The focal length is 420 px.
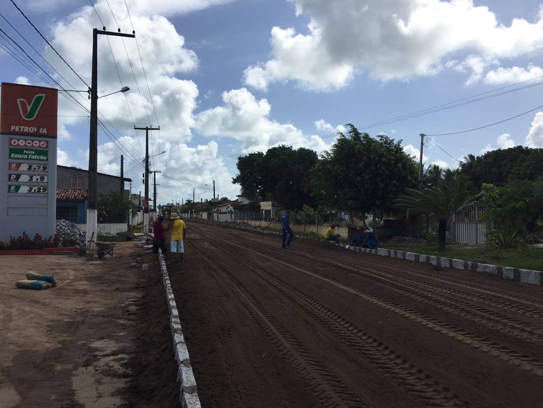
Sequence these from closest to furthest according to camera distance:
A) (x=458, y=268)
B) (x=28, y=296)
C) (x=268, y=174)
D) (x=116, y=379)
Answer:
(x=116, y=379) → (x=28, y=296) → (x=458, y=268) → (x=268, y=174)

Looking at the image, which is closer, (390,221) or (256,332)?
(256,332)

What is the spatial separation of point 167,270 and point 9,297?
4.70 metres

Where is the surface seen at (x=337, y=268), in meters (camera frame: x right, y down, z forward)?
(1.91, 1.88, 12.23)

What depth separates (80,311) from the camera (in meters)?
7.66

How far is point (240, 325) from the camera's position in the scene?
635 cm

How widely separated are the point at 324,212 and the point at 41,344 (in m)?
30.7

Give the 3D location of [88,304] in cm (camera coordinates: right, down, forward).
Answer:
(-362, 198, 831)

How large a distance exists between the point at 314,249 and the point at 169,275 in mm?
8856

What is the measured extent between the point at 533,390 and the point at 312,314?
3.46m

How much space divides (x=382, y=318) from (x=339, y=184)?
1648 centimetres

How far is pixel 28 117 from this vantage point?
695 inches

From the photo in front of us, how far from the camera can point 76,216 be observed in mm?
31016

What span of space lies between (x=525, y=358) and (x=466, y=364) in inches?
30.8

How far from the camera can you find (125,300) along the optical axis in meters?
8.91

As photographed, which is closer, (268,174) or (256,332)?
(256,332)

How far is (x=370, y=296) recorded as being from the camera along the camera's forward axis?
8188 mm

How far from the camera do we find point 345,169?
21750 millimetres

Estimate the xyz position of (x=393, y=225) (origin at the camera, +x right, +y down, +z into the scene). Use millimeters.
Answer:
(7105, 1219, 24375)

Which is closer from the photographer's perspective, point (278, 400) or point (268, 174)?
point (278, 400)

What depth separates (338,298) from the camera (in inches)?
317

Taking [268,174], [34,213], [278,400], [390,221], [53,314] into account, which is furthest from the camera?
[268,174]

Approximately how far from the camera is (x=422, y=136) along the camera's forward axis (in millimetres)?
32625
